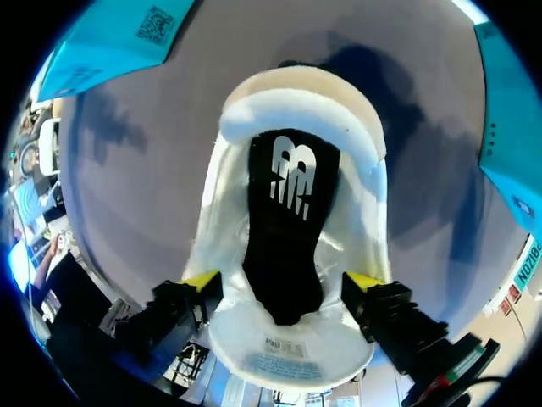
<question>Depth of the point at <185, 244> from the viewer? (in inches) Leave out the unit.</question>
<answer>8.2</answer>
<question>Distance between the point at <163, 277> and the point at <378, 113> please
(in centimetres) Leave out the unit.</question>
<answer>38.5</answer>
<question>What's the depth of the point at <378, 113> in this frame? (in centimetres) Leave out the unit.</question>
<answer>12.7</answer>
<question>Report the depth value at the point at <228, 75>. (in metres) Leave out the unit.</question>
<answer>0.126</answer>
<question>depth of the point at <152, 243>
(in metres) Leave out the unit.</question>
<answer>0.219</answer>
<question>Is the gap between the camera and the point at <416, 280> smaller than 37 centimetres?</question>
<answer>yes</answer>
